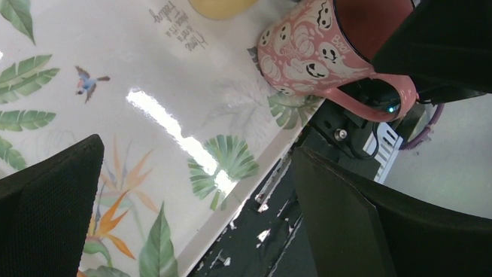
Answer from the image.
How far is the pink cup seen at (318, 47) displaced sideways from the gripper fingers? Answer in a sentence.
The off-center distance of the pink cup seen at (318, 47) from the gripper centerline is 94 mm to the right.
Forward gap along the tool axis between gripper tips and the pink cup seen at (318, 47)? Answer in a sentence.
Along the gripper's pointing direction, the pink cup seen at (318, 47) lies ahead of the fingertips by 125 mm.
